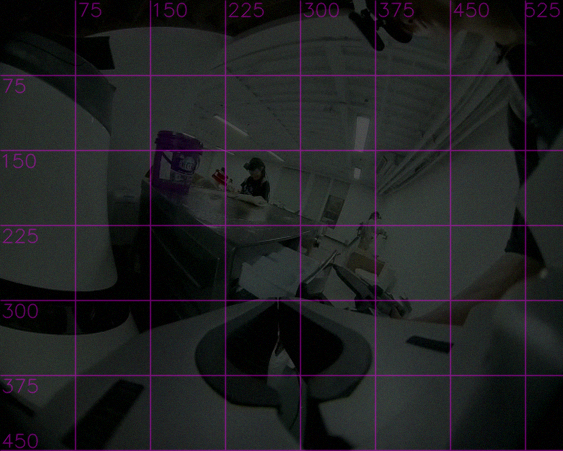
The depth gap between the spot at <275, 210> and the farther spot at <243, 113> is 2297 mm.
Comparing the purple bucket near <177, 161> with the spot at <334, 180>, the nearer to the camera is the purple bucket near <177, 161>.
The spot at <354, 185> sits 4513 mm from the camera.
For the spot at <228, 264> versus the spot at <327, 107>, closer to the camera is the spot at <228, 264>.
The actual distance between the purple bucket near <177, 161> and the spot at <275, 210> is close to 407 mm.
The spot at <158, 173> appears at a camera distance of 344 mm.
